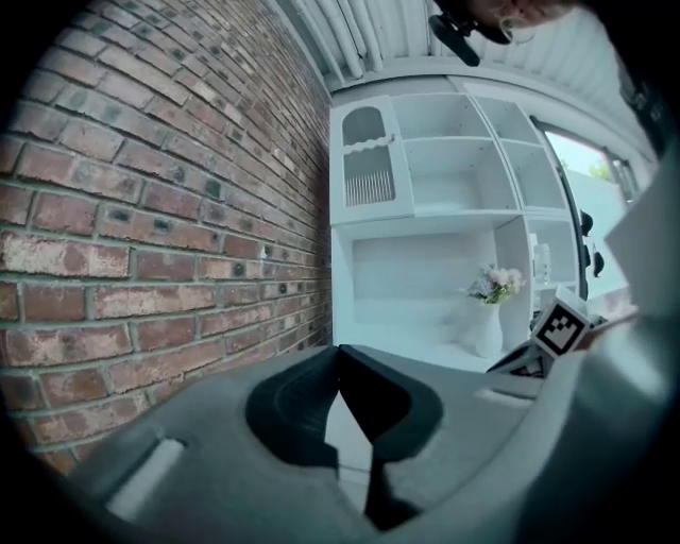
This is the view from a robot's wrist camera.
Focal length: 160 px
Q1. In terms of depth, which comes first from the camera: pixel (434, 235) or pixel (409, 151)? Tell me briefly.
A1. I'd say pixel (409, 151).

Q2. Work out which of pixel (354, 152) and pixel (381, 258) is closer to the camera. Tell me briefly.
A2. Should be pixel (354, 152).

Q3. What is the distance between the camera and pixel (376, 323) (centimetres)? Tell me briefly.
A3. It's roughly 79.9 cm from the lens.

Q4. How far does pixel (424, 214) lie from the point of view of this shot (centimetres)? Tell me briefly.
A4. Approximately 47.7 cm.

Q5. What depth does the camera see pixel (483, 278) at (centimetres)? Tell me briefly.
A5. Around 44.2 cm.

